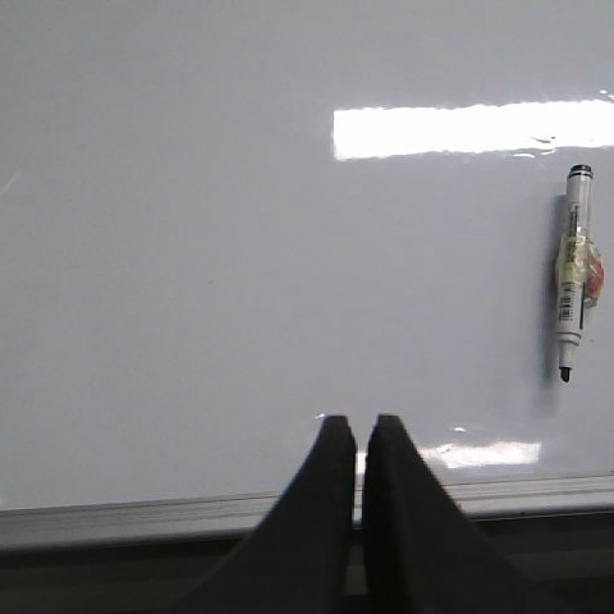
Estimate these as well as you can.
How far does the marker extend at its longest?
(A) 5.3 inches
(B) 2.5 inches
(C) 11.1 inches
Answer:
(A) 5.3 inches
